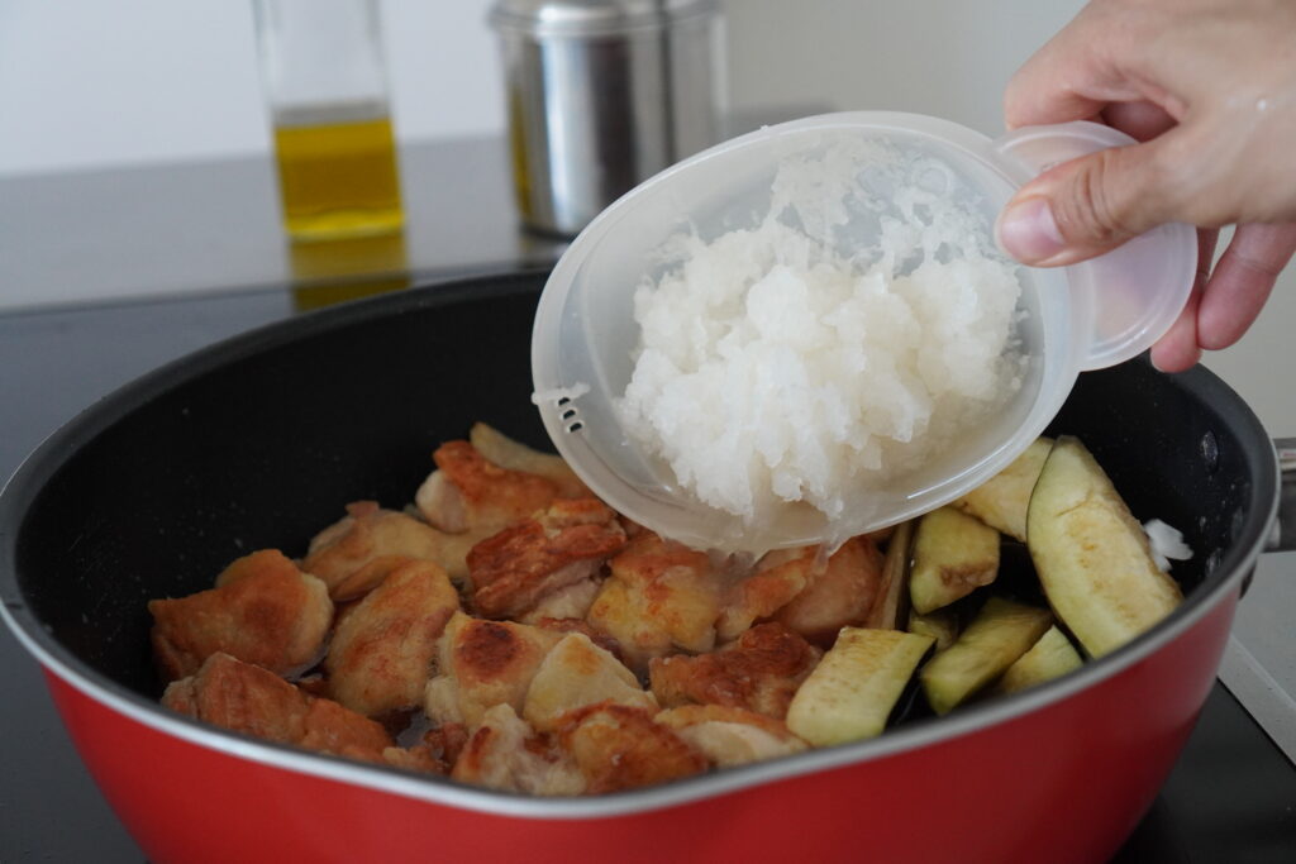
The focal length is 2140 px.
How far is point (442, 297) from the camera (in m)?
0.55
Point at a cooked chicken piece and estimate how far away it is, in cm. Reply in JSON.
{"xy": [274, 709], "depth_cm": 43.8}
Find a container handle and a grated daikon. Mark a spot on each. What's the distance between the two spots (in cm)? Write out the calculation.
Container handle: pixel (1124, 271), depth: about 44.9 cm
Grated daikon: pixel (823, 334), depth: about 44.5 cm
Gap across the image: about 6.5 cm
Depth gap = 44.9 - 44.5 = 0.4 cm
Distance = sqrt(gap across the image^2 + depth gap^2) = sqrt(6.5^2 + 0.4^2) = 6.5 cm
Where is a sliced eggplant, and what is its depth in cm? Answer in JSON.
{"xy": [1094, 553], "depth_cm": 45.4}
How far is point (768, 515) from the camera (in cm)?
46.9
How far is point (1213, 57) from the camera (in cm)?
41.5
